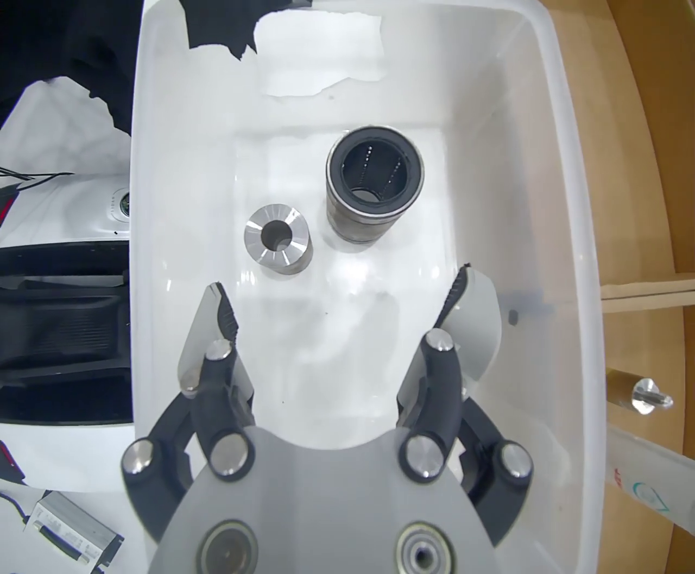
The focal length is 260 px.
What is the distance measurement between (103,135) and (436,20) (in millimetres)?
1056

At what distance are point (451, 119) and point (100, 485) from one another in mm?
705

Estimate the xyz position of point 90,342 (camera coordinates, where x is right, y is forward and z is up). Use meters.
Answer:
(-0.473, 0.468, -0.127)

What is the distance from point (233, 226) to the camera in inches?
7.89

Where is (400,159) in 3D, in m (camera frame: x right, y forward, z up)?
(0.032, 0.136, 0.061)

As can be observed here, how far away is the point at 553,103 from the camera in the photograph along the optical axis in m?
0.111

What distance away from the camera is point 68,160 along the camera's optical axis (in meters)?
0.748

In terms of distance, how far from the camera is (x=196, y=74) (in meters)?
0.145

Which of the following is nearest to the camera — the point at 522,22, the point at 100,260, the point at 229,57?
the point at 522,22

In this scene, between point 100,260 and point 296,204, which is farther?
point 100,260

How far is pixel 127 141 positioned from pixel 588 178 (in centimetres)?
108.6

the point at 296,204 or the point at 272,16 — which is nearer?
the point at 272,16

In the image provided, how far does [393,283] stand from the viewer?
0.200m

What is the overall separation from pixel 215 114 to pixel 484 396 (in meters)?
0.278

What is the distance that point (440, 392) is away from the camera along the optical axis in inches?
2.81

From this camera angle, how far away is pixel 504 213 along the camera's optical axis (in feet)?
0.487

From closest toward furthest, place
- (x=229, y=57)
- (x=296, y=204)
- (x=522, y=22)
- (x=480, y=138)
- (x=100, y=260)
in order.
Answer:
(x=522, y=22) < (x=229, y=57) < (x=480, y=138) < (x=296, y=204) < (x=100, y=260)

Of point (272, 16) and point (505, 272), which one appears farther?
point (505, 272)

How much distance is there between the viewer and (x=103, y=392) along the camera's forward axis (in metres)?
0.476

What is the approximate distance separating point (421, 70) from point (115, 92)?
40.5 centimetres

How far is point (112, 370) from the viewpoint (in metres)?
0.484

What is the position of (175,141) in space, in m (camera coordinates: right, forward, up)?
(-0.087, 0.134, 0.071)

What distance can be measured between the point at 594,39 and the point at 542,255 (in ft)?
0.928
